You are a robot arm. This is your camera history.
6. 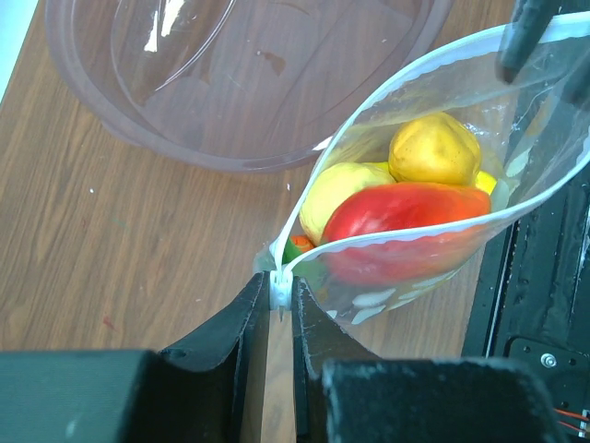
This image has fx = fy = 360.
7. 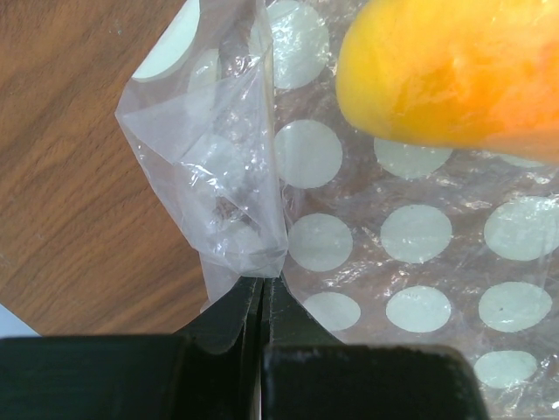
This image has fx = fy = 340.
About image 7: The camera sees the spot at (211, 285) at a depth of 0.18 metres.
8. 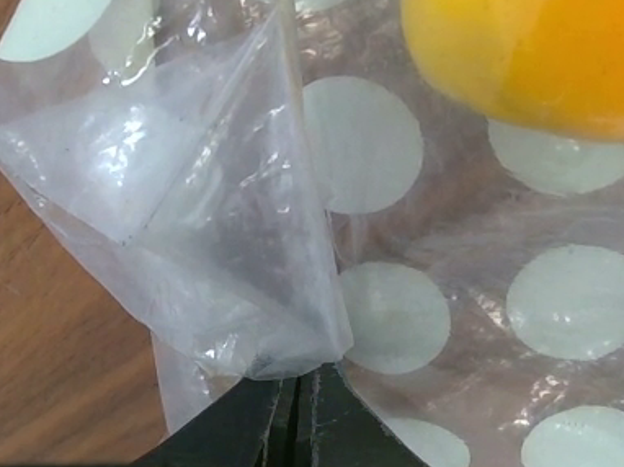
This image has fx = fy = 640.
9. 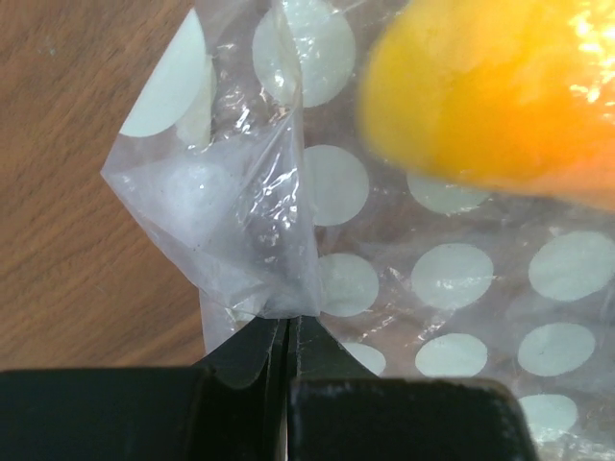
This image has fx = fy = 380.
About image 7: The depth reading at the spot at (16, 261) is 0.21 metres.
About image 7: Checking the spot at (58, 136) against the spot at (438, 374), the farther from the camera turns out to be the spot at (58, 136).
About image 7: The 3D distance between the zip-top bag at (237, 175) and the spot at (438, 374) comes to 0.12 metres.
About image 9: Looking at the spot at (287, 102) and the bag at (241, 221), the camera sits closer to the spot at (287, 102).
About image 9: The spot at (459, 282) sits 0.14 metres from the camera.
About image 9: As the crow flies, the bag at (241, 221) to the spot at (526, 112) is 0.09 metres.
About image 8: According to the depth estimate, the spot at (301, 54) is 0.12 metres from the camera.
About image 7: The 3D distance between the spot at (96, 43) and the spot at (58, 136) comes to 0.05 metres.
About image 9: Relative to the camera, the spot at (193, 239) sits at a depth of 0.14 metres.
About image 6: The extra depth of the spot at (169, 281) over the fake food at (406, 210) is 0.26 metres.
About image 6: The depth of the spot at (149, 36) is 0.50 metres.
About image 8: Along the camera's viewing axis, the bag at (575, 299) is 0.13 metres out.
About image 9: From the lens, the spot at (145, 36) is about 0.11 metres away.
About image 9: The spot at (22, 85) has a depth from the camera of 0.12 metres.
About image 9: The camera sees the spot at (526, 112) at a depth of 0.10 metres.
